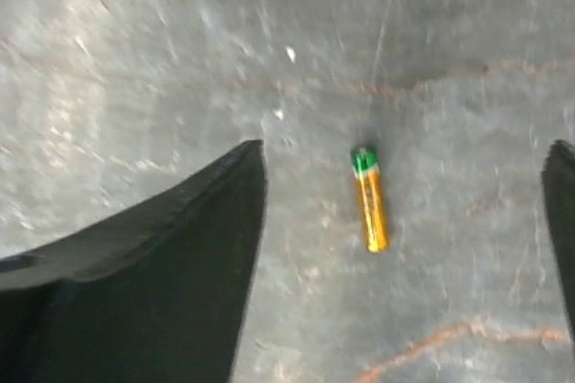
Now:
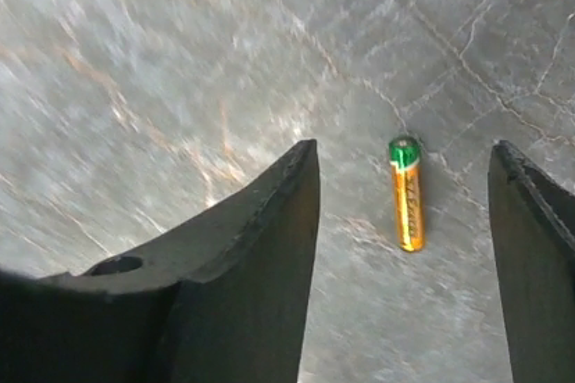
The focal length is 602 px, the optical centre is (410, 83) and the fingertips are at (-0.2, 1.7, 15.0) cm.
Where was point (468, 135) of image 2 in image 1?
[153, 131]
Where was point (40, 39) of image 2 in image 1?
out of view
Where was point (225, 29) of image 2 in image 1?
out of view
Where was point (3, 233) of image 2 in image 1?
out of view
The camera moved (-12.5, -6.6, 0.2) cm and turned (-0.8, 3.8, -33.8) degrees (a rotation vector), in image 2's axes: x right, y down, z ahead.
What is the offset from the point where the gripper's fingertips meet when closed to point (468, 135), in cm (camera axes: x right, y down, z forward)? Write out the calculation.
Same point in image 1: (153, 131)
Lens distortion: small
Corrected for the turn = (153, 131) rotated by (0.8, -3.8, 33.8) degrees = (126, -43)
Parallax in x = 126 - 468 = -342 px
Pixels from centre = 126 - 410 = -284 px
Depth = (focal length · move right - pixels from centre · move ahead) / parallax = (602 · (-12.5) - (-284) · 0.2) / (-342) = (-7525 - (-56.8)) / (-342) = -7468.2 / (-342) = 21.8 cm
Right of the camera = (x - centre x) · depth / focal length = (468 - 410) · 21.8 / 602 = 2.1 cm
Down from the camera = (y - centre y) · depth / focal length = (135 - 83) · 21.8 / 602 = 1.9 cm
From the fingertips = (right, down, depth) - fingertips = (2.1, 1.9, 21.8) - (-0.2, 1.7, 15.0) = (2.3, 0.2, 6.8) cm
Between the fingers? no
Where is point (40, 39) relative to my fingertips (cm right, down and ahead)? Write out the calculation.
Same point in image 1: out of view, so can't triangulate
Estimated depth ≈ 20.1 cm
Right of the camera = (x - centre x) · depth / focal length = (40 - 410) · 20.1 / 602 = -12.4 cm
Down from the camera = (y - centre y) · depth / focal length = (39 - 83) · 20.1 / 602 = -1.5 cm
From the fingertips = (right, down, depth) - fingertips = (-12.4, -1.5, 20.1) - (-0.2, 1.7, 15.0) = (-12.2, -3.2, 5.1) cm
Between the fingers? no
